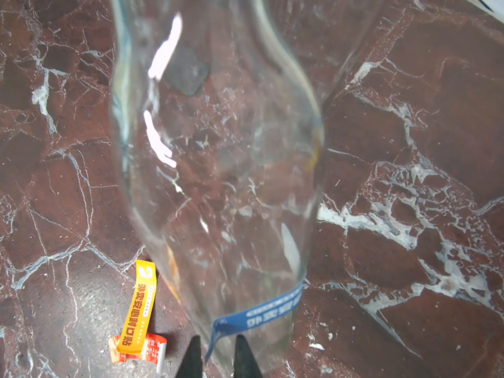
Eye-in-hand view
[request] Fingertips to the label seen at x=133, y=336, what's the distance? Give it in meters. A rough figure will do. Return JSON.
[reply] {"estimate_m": 0.14}
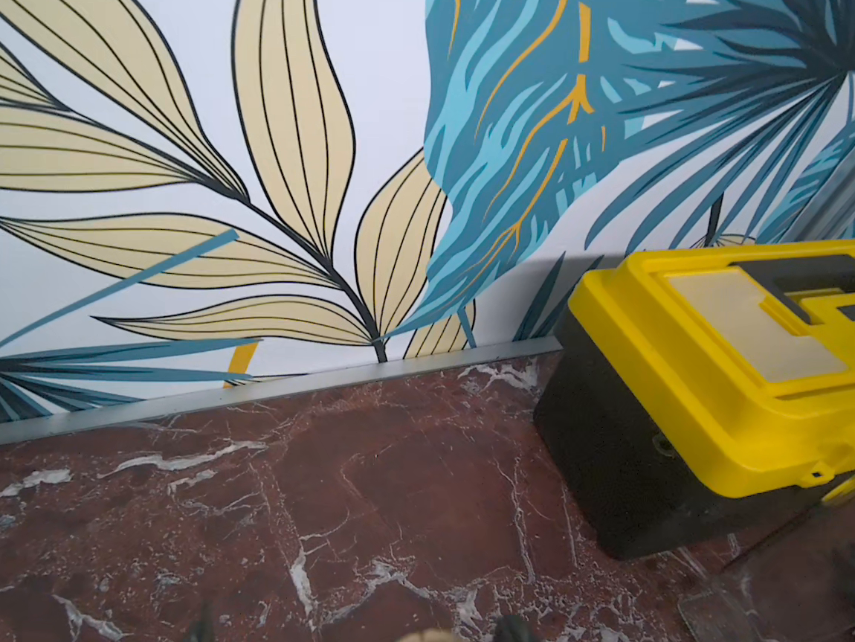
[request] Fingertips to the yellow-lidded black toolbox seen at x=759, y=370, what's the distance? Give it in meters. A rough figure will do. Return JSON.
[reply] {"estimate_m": 0.32}
